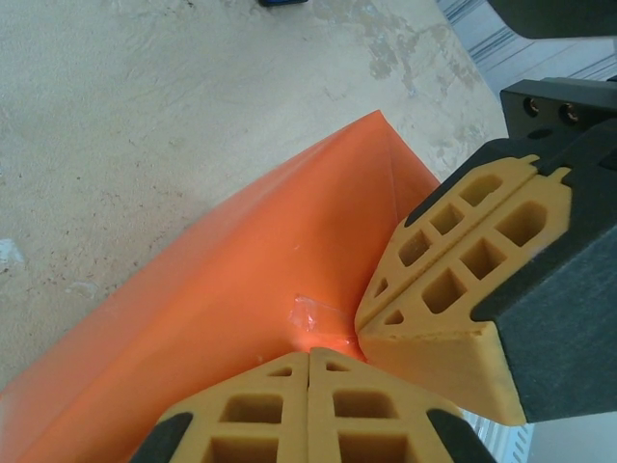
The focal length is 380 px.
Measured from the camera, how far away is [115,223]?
22.0 cm

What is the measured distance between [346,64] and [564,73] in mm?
406

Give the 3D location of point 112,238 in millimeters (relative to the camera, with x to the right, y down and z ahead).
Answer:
(-112, 6, 217)

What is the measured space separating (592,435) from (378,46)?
563mm

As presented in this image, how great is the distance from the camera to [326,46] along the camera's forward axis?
0.363 metres

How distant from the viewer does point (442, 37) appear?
504 millimetres

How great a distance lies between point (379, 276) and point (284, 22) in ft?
1.001

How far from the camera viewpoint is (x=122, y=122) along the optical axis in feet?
0.773

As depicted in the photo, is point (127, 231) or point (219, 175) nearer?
point (127, 231)

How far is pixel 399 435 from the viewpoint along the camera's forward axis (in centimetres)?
5.8

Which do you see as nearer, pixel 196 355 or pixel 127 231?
pixel 196 355

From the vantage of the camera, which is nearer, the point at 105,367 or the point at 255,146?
the point at 105,367

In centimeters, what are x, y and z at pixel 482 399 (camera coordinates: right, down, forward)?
(4.1, 3.9, 8.6)

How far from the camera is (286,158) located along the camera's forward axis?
0.304 metres

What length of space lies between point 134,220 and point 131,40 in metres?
0.125

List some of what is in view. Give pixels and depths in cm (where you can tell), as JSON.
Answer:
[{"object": "paper", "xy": [232, 280], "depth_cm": 8.9}, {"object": "clear tape strip", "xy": [314, 316]}]

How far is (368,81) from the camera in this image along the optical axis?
0.389 m

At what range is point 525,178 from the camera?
0.300 ft
